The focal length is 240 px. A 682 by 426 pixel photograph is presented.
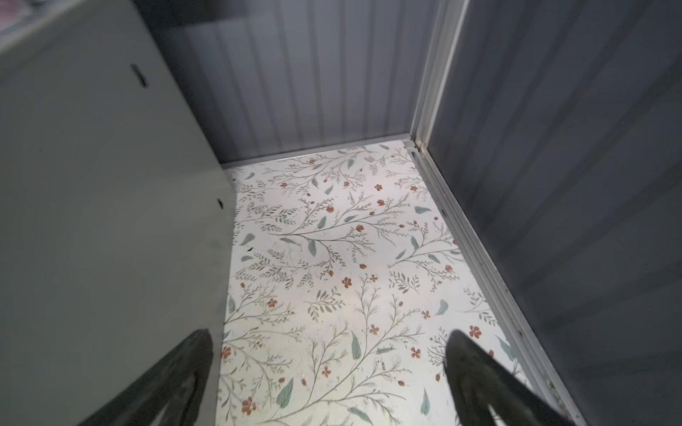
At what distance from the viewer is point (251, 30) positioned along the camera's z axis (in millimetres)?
430

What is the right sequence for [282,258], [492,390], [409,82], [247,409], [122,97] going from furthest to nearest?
[409,82] → [282,258] → [247,409] → [122,97] → [492,390]

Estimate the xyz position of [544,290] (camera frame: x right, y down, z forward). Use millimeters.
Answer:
(311, 113, 345)

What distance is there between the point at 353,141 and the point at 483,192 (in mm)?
332

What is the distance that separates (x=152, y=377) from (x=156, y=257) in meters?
0.23

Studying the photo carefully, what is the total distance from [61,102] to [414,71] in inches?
22.23

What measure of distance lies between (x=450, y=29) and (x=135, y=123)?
1.744 feet

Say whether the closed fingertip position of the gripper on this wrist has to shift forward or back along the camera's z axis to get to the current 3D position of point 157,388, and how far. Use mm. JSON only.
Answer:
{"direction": "back", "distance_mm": 28}

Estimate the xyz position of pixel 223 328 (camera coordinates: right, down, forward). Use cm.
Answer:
(-16.5, 17.8, 37.7)

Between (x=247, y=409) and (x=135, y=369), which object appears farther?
(x=247, y=409)

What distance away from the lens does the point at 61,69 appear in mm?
180

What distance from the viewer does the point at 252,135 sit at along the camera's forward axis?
0.59 metres

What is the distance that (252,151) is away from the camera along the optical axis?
2.054 ft

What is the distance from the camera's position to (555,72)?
0.30 metres

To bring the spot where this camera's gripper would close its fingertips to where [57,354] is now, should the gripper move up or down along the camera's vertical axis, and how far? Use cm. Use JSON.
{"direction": "down", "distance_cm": 3.6}

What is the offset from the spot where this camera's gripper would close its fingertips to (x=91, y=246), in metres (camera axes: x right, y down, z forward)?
(-0.181, -0.022, 0.089)

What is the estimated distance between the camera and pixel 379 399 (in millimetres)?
311

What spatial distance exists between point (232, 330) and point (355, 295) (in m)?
0.20

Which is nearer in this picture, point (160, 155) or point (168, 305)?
point (168, 305)

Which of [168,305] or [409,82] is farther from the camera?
[409,82]

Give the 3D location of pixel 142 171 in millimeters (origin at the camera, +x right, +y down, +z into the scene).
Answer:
(-195, -36, 250)

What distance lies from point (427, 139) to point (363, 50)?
253 mm

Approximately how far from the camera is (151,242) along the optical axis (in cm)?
25.0

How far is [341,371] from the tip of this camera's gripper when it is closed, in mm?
290

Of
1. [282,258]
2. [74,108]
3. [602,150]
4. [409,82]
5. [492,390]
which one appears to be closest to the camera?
[492,390]

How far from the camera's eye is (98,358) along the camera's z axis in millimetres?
176

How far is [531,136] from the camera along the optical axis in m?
0.34
